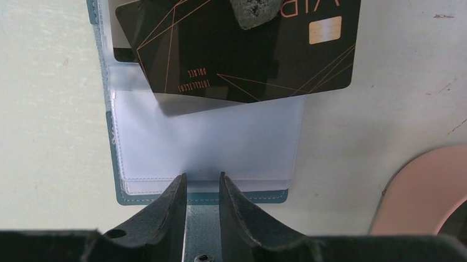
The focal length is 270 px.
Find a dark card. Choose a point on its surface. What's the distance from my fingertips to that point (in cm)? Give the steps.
Where the fingertips would meet: pixel (202, 179), depth ≈ 14.9 cm
Dark card: pixel (205, 58), depth ≈ 10.7 cm
Ahead = object depth - fingertip depth = 10.7 - 14.9 = -4.2 cm
Right of the fingertips ≈ 0.2 cm
Down from the fingertips ≈ -5.3 cm
Total distance = sqrt(ahead^2 + right^2 + down^2) = sqrt((-4.2)^2 + 0.2^2 + (-5.3)^2) = 6.8 cm
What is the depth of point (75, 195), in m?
0.162
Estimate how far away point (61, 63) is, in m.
0.133
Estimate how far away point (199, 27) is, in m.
0.101
